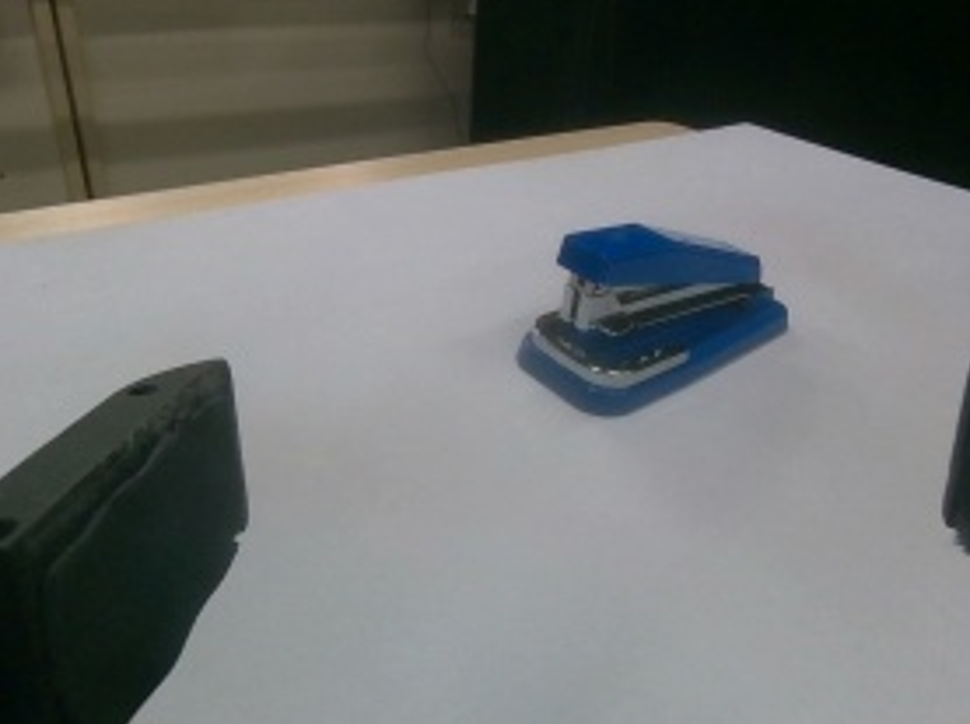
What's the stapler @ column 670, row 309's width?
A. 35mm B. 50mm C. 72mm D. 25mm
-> C
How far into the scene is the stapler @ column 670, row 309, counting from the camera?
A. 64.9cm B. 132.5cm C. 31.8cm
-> C
